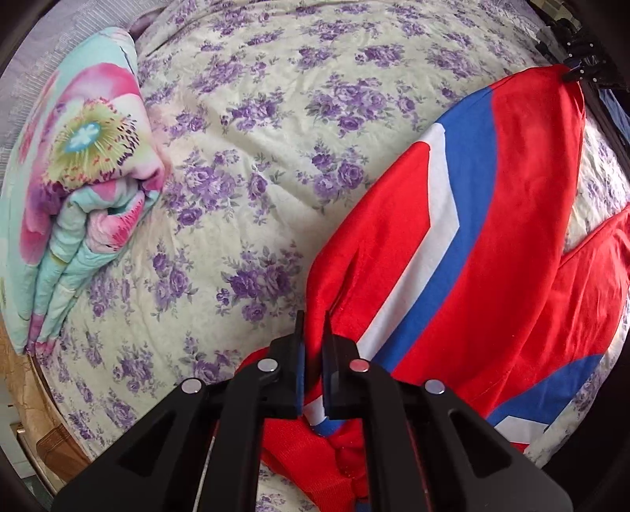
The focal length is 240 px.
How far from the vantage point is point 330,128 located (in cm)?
18.2

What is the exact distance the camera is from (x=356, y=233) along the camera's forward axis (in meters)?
0.124

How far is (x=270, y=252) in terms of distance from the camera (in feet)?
0.549

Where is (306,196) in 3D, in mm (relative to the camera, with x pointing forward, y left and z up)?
(174, 4, 46)

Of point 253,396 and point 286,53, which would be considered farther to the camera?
point 286,53

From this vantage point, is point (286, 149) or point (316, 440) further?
point (286, 149)

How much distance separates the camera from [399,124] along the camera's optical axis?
176 millimetres

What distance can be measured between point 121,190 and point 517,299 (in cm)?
32.0

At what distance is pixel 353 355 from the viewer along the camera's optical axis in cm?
8.6

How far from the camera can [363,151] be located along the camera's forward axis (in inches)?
6.93

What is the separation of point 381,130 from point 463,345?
0.179m

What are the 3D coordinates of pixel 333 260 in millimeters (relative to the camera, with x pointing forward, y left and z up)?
(117, -10, 0)

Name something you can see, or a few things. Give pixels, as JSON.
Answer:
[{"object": "folded floral quilt", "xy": [75, 189]}]

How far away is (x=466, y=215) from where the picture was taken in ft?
0.505

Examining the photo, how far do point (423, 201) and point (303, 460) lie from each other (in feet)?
0.659

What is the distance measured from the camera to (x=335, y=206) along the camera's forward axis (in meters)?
0.171

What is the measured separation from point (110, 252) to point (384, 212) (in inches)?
8.92
